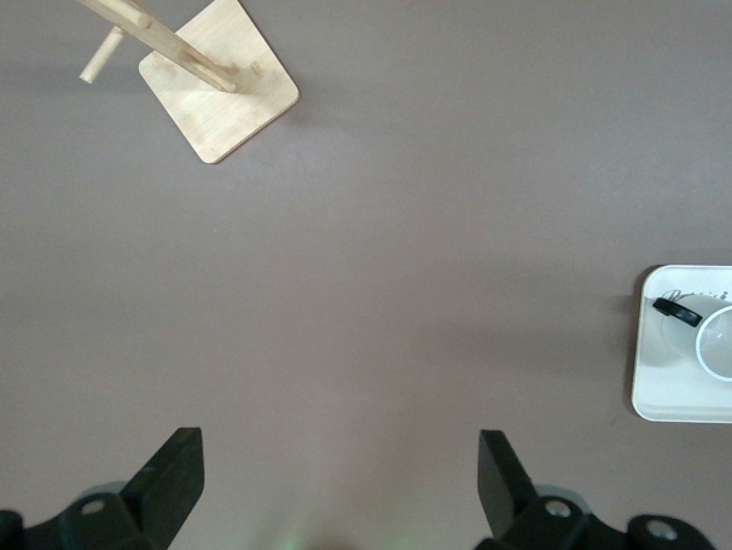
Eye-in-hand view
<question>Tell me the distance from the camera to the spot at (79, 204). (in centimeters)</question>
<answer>65.8 cm</answer>
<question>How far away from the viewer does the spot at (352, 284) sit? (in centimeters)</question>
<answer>64.8 cm</answer>
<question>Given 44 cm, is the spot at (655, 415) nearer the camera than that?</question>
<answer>no</answer>
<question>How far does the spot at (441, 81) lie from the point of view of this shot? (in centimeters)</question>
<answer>60.3 cm</answer>
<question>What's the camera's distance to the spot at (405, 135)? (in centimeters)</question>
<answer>61.5 cm</answer>
